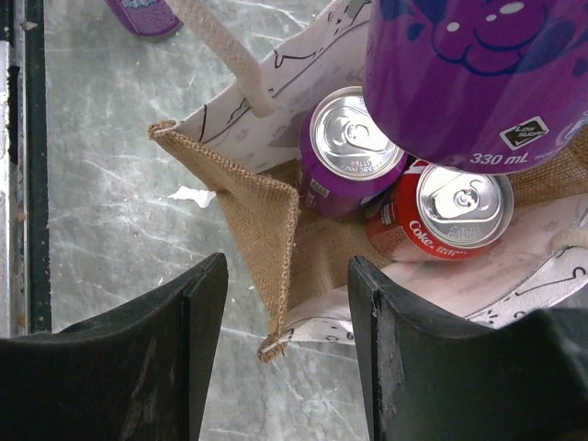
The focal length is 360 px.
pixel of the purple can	x=354, y=147
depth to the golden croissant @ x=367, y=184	no golden croissant in view
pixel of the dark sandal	dark sandal not visible
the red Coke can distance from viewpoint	19.3 centimeters
